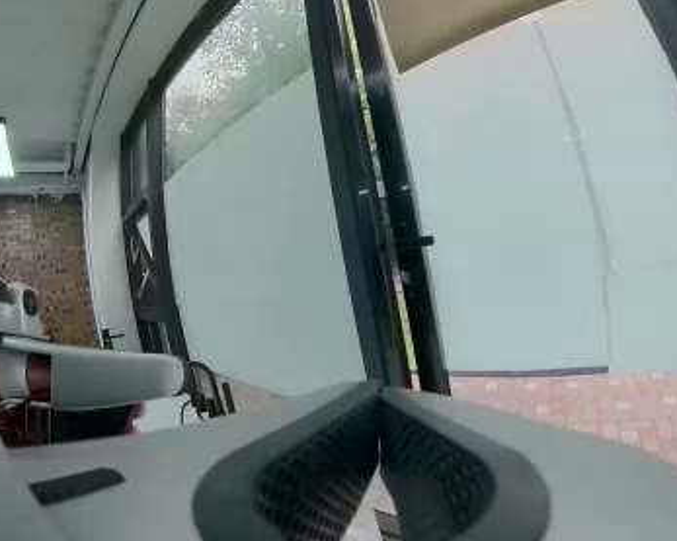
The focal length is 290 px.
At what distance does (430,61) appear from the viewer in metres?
0.599

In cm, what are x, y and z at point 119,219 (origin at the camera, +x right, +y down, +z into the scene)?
(-199.3, -41.0, 237.6)

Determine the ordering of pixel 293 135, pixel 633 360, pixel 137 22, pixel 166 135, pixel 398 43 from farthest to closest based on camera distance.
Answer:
pixel 166 135, pixel 137 22, pixel 293 135, pixel 398 43, pixel 633 360

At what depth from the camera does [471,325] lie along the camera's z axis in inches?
26.42

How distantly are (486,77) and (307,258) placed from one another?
722mm

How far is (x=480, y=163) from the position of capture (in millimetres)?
582

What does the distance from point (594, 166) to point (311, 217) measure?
2.493 feet

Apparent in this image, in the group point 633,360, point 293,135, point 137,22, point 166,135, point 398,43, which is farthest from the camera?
point 166,135

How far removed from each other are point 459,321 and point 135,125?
8.836 feet

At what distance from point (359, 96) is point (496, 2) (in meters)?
0.429

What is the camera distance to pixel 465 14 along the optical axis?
50.4cm

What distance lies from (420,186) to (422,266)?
0.668 ft

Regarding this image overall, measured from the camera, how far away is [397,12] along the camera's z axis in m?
0.618

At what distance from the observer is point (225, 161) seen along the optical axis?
47.21 inches

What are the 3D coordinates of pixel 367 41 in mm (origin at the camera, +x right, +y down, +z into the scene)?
(69, -660, 701)

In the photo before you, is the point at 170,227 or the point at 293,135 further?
the point at 170,227

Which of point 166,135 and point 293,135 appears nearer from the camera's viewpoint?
point 293,135

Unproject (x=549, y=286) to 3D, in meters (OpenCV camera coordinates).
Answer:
(0.445, 0.043, 0.533)

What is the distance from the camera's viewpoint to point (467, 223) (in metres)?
0.633

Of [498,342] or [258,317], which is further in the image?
[258,317]

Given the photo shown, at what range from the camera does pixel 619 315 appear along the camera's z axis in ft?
1.447

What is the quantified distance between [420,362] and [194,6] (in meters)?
1.967

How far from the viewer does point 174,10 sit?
1.147m
